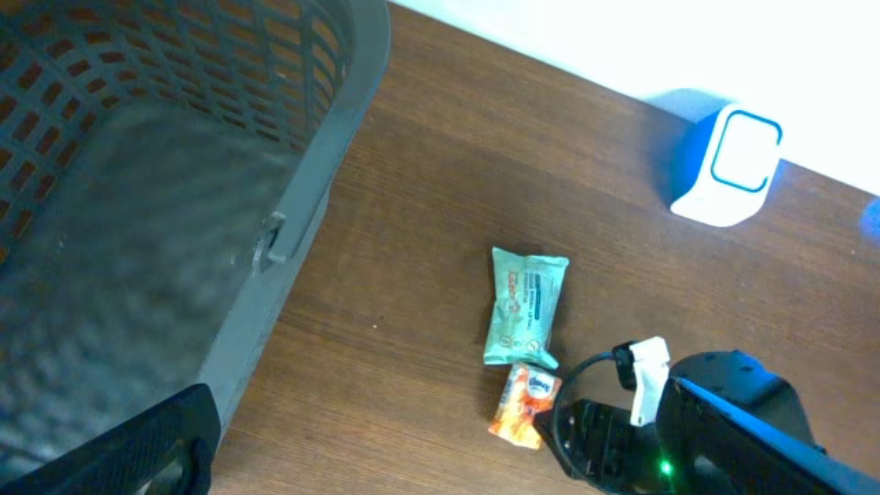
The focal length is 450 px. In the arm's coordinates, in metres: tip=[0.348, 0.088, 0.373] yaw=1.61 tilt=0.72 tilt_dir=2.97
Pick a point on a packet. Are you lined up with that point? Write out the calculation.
Packet: pixel (530, 275)
Going straight down, the gripper lands at: (373, 370)
Offset right in the picture: about 0.164 m
Offset up in the picture: about 0.103 m
Picture right, in the arm's axes = (cos(yaw), sin(yaw)) = (cos(1.61), sin(1.61)) = (-0.039, 0.999)
Picture up, in the arm's axes = (-sin(yaw), cos(yaw)) = (-0.999, -0.039)
Move = offset right * picture right + offset up * picture up = 0.164 * (-0.039, 0.999) + 0.103 * (-0.999, -0.039) = (-0.109, 0.160) m
Goal = tip + move = (0.348, 0.088) + (-0.109, 0.160) = (0.239, 0.248) m
Length of the move = sqrt((-0.109)^2 + 0.160^2) = 0.194 m
Lined up (within 0.02 m)? 0.194 >= 0.02, so no
